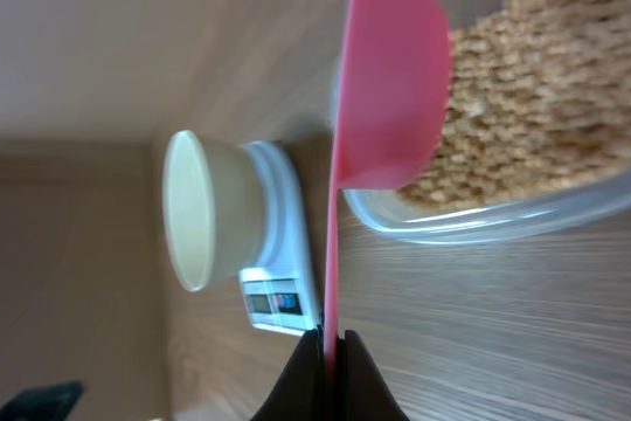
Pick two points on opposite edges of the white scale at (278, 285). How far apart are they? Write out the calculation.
True size: about 20.9 cm
Edges: (254, 143), (287, 333)
Size in pixels = sqrt((287 - 254)^2 + (333 - 143)^2) = 193 px
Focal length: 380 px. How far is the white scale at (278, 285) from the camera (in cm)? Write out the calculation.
Distance = focal length * true size / size in pixels = 380 * 20.9 / 193 = 41.2 cm
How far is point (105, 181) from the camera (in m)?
1.032
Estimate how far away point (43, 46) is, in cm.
61.5
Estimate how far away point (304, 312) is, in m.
0.377
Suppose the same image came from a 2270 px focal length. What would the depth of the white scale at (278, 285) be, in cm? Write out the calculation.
Distance = focal length * true size / size in pixels = 2270 * 20.9 / 193 = 245.8 cm
